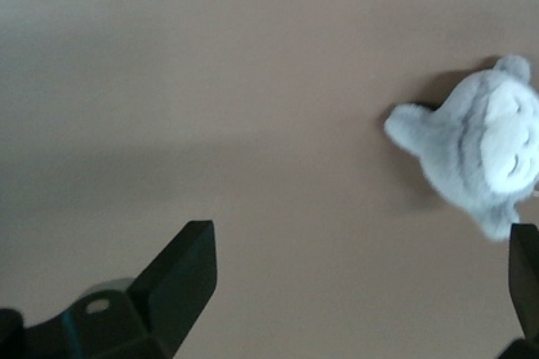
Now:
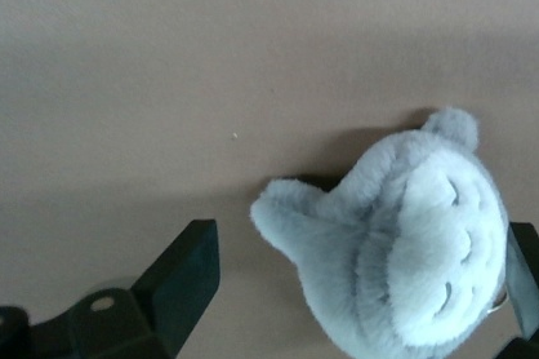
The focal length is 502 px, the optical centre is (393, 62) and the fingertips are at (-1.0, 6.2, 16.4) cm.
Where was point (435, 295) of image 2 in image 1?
[509, 162]
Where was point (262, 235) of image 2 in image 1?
[393, 140]
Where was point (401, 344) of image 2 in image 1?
[489, 190]
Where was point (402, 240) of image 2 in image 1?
[488, 132]
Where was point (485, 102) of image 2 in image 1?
[535, 50]
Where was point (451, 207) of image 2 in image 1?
[516, 113]
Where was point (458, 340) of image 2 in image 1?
[522, 192]
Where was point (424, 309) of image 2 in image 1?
[502, 170]
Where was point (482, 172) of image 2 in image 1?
[534, 94]
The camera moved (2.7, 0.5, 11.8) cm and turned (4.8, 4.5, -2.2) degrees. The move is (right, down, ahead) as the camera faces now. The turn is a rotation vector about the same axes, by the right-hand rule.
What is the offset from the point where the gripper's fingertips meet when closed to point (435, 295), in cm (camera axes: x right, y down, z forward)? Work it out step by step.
Same point in image 1: (509, 162)
Lens distortion: small
With the camera's turn undone = (509, 162) rotated by (-4.8, -4.5, 2.2) degrees = (465, 208)
Disparity in y = 208 − 295 = -87 px
Pixels from centre = 208 − 62 = 146 px
Depth = (focal length × move down − pixels from centre × move ahead) / disparity = (502 × 0.5 − 146 × 11.8) / (-87) = (251 − 1722.8) / (-87) = -1471.8 / (-87) = 16.9 cm
Right of the camera = (x − centre x) × depth / focal length = (435 − 393) × 16.9 / 502 = 1.4 cm
Down from the camera = (y − centre y) × depth / focal length = (295 − 62) × 16.9 / 502 = 7.8 cm
From the fingertips = (right, down, depth) − fingertips = (1.4, 7.8, 16.9) − (-1.0, 6.2, 16.4) = (2.4, 1.6, 0.5) cm
Between the fingers? maybe
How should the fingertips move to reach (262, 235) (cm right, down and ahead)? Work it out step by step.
Same point in image 1: (393, 140)
Lens distortion: small
With the camera's turn undone = (393, 140) rotated by (-4.8, -4.5, 2.2) degrees = (349, 183)
Disparity in x = 349 − 262 = 87 px
Pixels from centre = 349 − 393 = -44 px
Depth = (focal length × move right − pixels from centre × move ahead) / disparity = (502 × 2.7 − (-44) × 11.8) / 87 = (1355.4 − (-519.2)) / 87 = 1874.6 / 87 = 21.5 cm
Right of the camera = (x − centre x) × depth / focal length = (262 − 393) × 21.5 / 502 = -5.6 cm
Down from the camera = (y − centre y) × depth / focal length = (235 − 62) × 21.5 / 502 = 7.4 cm
From the fingertips = (right, down, depth) − fingertips = (-5.6, 7.4, 21.5) − (-1.0, 6.2, 16.4) = (-4.6, 1.2, 5.1) cm
Between the fingers? no
